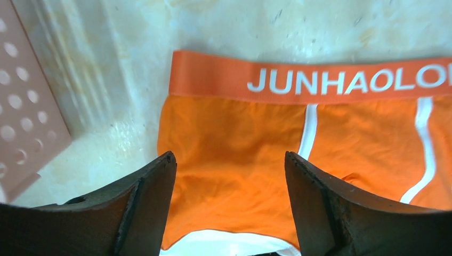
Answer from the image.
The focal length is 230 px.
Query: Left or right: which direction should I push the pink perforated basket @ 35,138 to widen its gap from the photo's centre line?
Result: left
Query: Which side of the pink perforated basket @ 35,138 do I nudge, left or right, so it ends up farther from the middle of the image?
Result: right
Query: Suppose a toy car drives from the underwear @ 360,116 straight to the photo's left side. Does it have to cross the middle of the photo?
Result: yes
